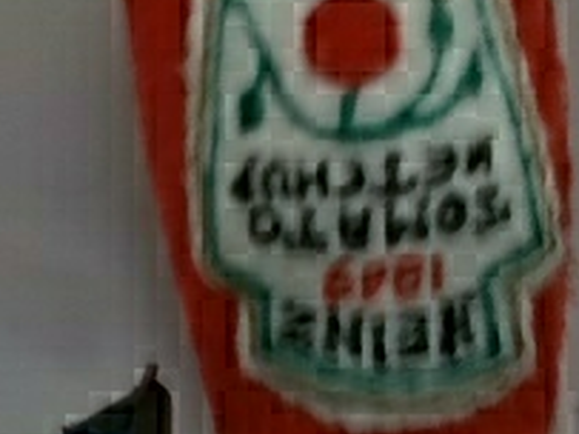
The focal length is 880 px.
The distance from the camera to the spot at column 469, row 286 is 164mm.
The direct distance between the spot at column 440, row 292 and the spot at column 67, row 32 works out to 100mm.
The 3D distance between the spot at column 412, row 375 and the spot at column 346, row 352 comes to 13mm.
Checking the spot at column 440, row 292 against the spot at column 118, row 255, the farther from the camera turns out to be the spot at column 118, row 255.
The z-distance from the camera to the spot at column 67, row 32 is 195mm.
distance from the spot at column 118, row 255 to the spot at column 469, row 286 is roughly 78mm
